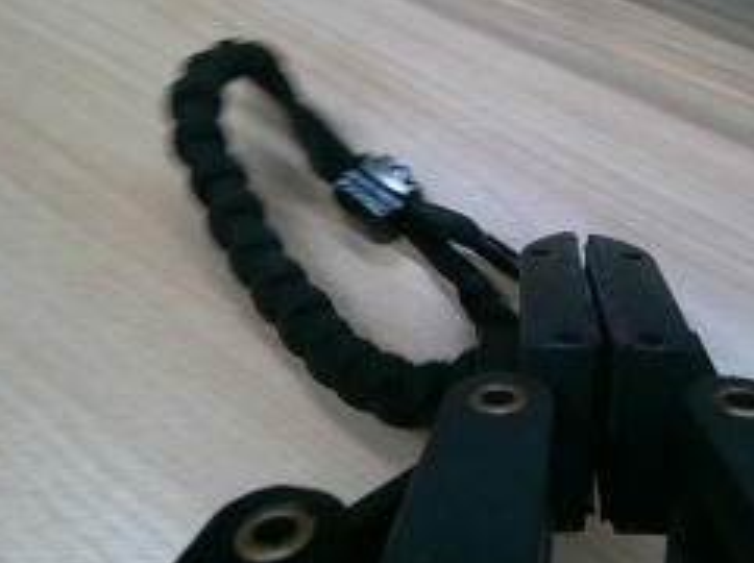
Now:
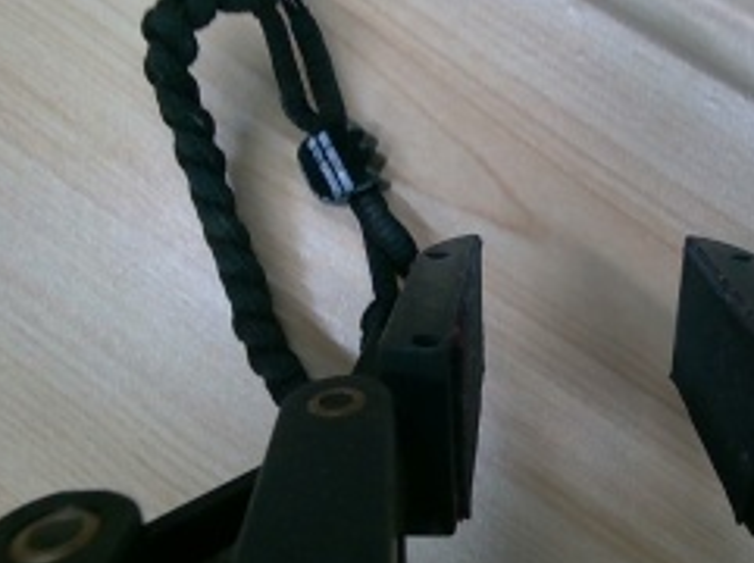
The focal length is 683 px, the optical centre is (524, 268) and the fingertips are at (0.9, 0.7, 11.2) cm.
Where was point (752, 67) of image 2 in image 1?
[731, 118]
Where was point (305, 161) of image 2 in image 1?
[338, 195]
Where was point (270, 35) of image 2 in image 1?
[283, 100]
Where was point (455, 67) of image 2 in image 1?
[464, 118]
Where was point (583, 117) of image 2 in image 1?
[585, 154]
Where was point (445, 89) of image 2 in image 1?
[455, 134]
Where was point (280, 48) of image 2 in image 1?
[293, 107]
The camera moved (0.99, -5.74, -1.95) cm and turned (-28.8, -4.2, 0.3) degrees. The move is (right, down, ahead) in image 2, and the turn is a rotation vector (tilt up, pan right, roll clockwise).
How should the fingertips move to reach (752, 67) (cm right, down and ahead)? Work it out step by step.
In image 1: (731, 118)
Lens distortion: small
Corrected for the turn = (731, 118) rotated by (28.8, 4.2, -0.3) degrees = (859, -345)
Shift in y = -345 - 67 = -412 px
Pixels from centre = -345 - 268 = -613 px
Depth = (focal length * move down - pixels from centre * move ahead) / shift = (683 * (-5.74) - (-613) * (-1.95)) / (-412) = (-3920.42 - 1195.35) / (-412) = -5115.77 / (-412) = 12.4 cm
Right of the camera = (x - centre x) * depth / focal length = (752 - 524) * 12.4 / 683 = 4.1 cm
Down from the camera = (y - centre y) * depth / focal length = (67 - 268) * 12.4 / 683 = -3.6 cm
From the fingertips = (right, down, depth) - fingertips = (4.1, -3.6, 12.4) - (0.9, 0.7, 11.2) = (3.2, -4.3, 1.2) cm
Between the fingers? no
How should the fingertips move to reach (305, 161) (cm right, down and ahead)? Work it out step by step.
In image 1: (338, 195)
Lens distortion: small
Corrected for the turn = (338, 195) rotated by (28.8, 4.2, -0.3) degrees = (358, -202)
Shift in y = -202 - 161 = -363 px
Pixels from centre = -202 - 268 = -470 px
Depth = (focal length * move down - pixels from centre * move ahead) / shift = (683 * (-5.74) - (-470) * (-1.95)) / (-363) = (-3920.42 - 916.5) / (-363) = -4836.92 / (-363) = 13.3 cm
Right of the camera = (x - centre x) * depth / focal length = (305 - 524) * 13.3 / 683 = -4.3 cm
Down from the camera = (y - centre y) * depth / focal length = (161 - 268) * 13.3 / 683 = -2.1 cm
From the fingertips = (right, down, depth) - fingertips = (-4.3, -2.1, 13.3) - (0.9, 0.7, 11.2) = (-5.2, -2.8, 2.1) cm
Between the fingers? no
